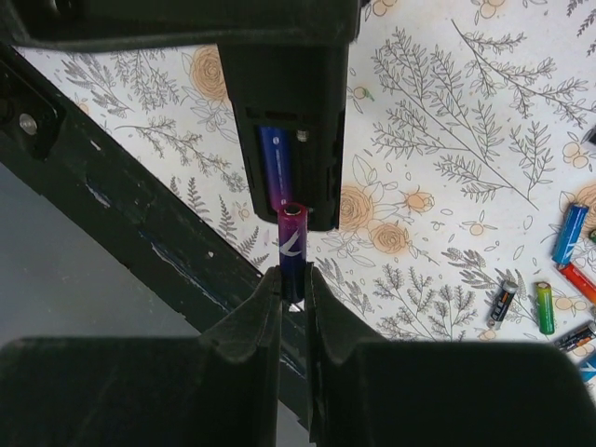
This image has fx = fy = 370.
From where the picture was taken, the spot at pixel (452, 253) is about 28 centimeters away.
When the spot at pixel (127, 102) and the spot at pixel (316, 304) are compared by camera distance, the farther is the spot at pixel (127, 102).
The distance between the camera and the spot at pixel (405, 243) comes out to 29 centimeters.
The distance between the lens and the spot at pixel (183, 135) is 31 centimeters.
